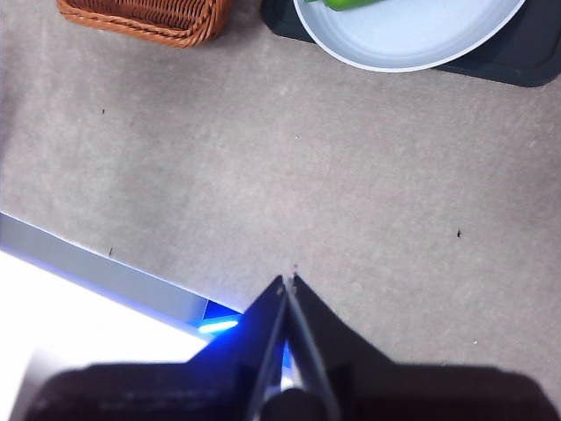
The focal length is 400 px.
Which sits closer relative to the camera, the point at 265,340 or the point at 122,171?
the point at 265,340

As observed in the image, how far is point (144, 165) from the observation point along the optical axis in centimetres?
43.3

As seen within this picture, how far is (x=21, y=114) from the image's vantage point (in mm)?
501

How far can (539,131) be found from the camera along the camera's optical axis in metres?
0.309

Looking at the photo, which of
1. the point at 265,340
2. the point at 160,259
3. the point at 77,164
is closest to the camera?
the point at 265,340

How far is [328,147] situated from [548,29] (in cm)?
19.5

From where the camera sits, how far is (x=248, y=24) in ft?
1.314

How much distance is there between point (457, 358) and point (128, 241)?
1.108 feet

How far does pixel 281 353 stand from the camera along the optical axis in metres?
0.111

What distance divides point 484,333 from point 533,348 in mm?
35

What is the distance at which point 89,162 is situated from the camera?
1.506 ft

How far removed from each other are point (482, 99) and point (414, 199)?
9.7cm

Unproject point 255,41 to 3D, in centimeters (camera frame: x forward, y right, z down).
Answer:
(39.7, -2.5, -16.9)

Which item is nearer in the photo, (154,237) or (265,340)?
(265,340)

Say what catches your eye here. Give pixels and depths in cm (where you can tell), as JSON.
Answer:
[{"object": "basket", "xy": [144, 14]}, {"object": "round pale-blue plate", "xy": [413, 38], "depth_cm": 33.8}]

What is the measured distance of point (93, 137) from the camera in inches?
18.10

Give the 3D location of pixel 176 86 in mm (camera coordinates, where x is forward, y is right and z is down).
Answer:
(425, -110, -131)

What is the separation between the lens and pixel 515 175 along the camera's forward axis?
313 millimetres
